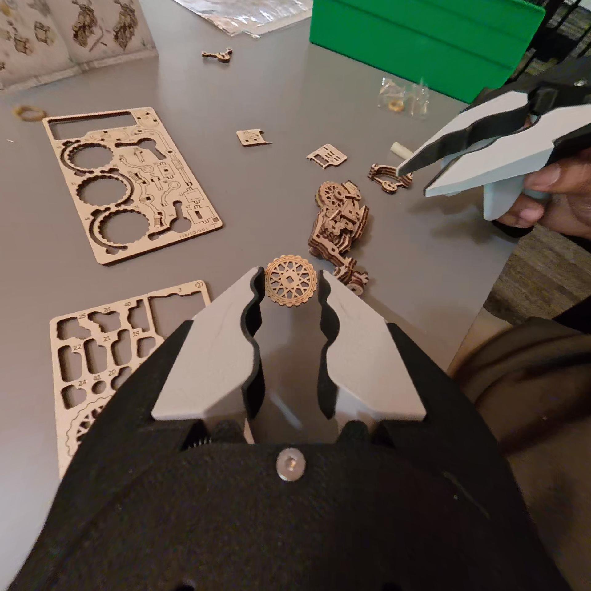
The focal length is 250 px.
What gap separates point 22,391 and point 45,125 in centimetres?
22.1

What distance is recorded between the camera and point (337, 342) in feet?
0.278

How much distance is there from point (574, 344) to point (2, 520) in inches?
15.76

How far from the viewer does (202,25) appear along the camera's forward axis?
13.44 inches

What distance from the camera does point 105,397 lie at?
139 mm

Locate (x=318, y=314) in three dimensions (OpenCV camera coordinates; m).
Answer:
(0.017, 0.014, 0.186)

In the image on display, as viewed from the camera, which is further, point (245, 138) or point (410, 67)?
point (410, 67)

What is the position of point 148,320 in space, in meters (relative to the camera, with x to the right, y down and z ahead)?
(-0.095, 0.016, 0.160)

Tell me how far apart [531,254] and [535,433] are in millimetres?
1637

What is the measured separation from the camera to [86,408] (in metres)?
0.135

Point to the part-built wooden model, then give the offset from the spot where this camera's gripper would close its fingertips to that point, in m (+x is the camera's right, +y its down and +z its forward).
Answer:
[340, 223], offset (0.034, -0.039, 0.033)

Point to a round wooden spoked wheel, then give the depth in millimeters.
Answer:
(290, 285), 152 millimeters

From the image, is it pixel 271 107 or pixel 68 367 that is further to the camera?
pixel 271 107

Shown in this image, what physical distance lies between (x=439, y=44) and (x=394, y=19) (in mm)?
69

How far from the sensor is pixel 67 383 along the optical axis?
0.139 meters

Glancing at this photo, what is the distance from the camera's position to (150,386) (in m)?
0.070

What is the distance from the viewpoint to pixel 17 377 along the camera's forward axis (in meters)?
0.137

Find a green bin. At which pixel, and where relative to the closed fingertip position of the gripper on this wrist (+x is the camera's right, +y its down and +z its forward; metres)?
[416, 41], offset (0.163, -0.328, 0.182)

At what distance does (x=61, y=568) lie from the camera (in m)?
0.039

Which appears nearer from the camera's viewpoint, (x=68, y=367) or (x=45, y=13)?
(x=68, y=367)
